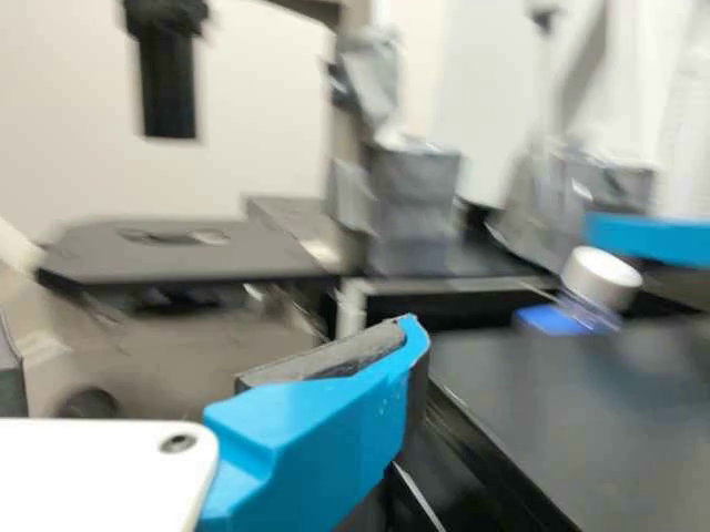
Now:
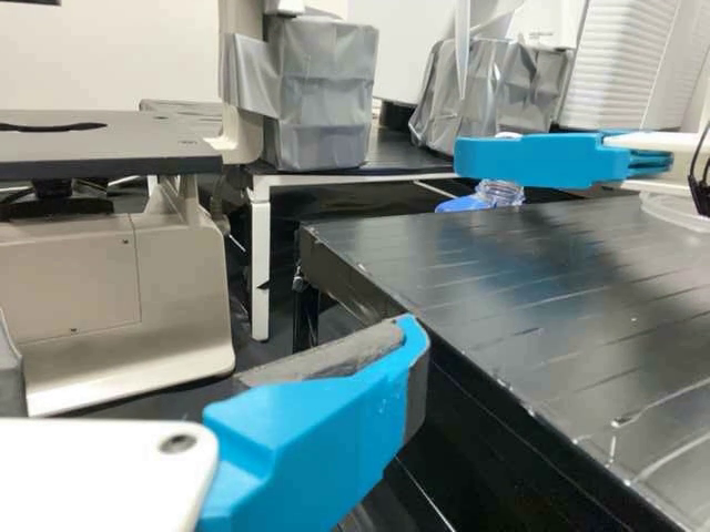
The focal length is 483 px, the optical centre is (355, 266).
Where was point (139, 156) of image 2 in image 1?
[258, 272]
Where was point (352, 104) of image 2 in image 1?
[438, 218]
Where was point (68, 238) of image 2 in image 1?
[190, 337]
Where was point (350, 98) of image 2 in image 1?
[436, 213]
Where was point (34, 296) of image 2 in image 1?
[158, 387]
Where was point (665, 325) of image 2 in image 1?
out of view
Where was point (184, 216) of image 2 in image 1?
[286, 318]
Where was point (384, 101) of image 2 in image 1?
[461, 200]
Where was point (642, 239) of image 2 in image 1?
out of view
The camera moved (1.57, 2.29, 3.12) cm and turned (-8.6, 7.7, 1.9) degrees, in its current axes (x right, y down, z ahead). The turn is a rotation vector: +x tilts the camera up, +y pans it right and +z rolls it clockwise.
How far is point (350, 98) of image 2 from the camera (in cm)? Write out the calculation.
In image 1: (436, 213)
Lens distortion: small
Without the rotation = (436, 213) rotated by (8.6, -7.7, -1.9) degrees = (369, 137)
Parallax in y = 137 - 98 = 39 px
Pixels from centre = 137 - 266 = -129 px
Depth = (focal length × move down - pixels from centre × move ahead) / parallax = (483 × 2.29 - (-129) × 3.12) / 39 = (1106.07 - (-402.48)) / 39 = 1508.55 / 39 = 38.7 cm
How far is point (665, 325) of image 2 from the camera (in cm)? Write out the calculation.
In image 1: out of view, so can't triangulate
Depth by eye ≈ 20.2 cm
